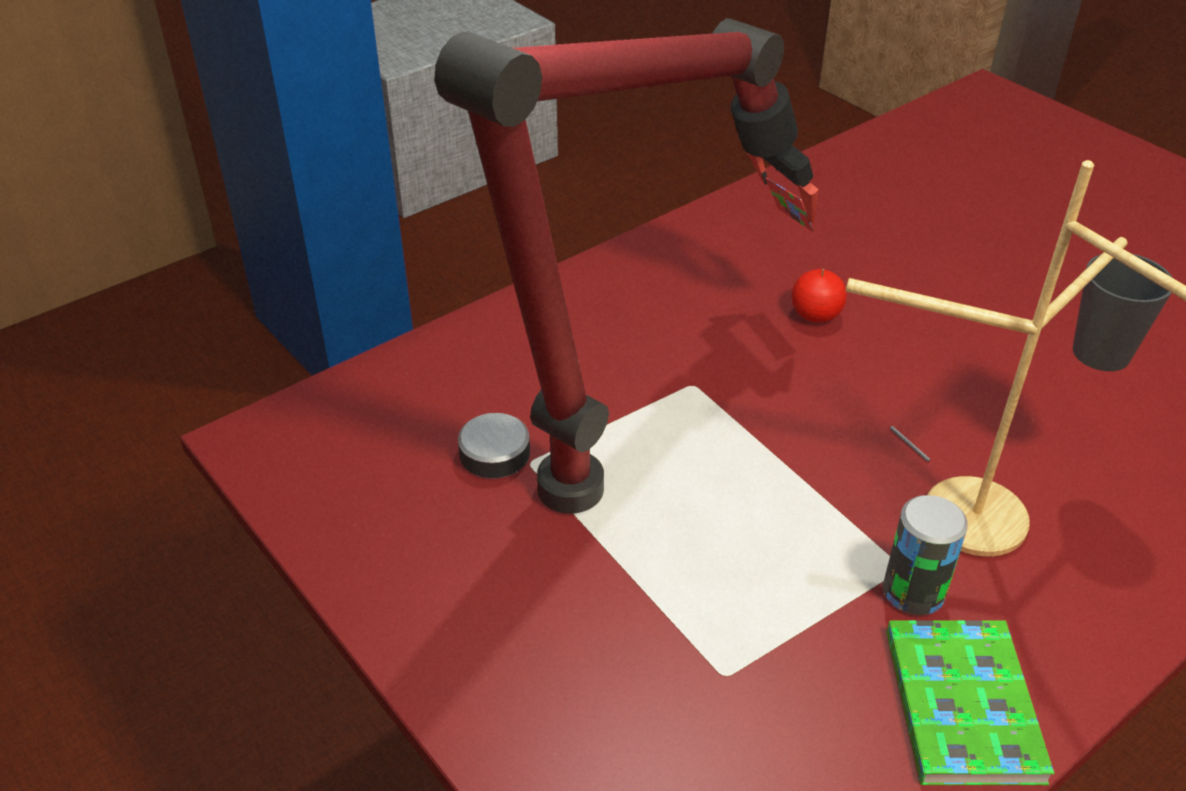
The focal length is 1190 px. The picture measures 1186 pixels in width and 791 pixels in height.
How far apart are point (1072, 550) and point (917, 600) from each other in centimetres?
22.0

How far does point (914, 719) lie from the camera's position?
3.749 feet

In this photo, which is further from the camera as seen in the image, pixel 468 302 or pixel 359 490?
pixel 468 302

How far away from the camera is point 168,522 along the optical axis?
244.1 centimetres

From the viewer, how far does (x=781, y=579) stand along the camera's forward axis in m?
1.295

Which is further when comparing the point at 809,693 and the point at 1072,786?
the point at 1072,786

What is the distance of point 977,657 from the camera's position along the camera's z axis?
3.925 feet

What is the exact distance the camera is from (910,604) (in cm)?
124.5

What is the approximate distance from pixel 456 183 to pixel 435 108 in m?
0.250

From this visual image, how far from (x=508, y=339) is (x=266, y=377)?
4.410 ft

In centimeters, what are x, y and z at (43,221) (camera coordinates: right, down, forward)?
(-130.9, -41.4, 283.2)

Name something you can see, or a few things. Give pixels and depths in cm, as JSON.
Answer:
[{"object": "card", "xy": [788, 204], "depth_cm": 152.7}]

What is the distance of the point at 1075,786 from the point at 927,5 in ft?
7.355

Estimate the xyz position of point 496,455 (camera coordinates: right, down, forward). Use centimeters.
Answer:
(-11.3, 7.0, 138.9)

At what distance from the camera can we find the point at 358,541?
1336mm

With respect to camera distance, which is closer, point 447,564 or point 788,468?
point 447,564

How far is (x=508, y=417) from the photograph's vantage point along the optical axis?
1.438 metres

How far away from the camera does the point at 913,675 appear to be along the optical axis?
3.870 feet
